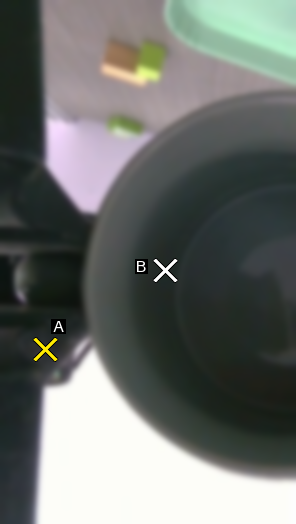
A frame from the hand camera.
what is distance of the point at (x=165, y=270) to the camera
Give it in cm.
Approx. 14 centimeters
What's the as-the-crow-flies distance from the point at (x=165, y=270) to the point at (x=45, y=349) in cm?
Approx. 7 centimeters
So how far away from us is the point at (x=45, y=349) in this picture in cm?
Approx. 8 centimeters
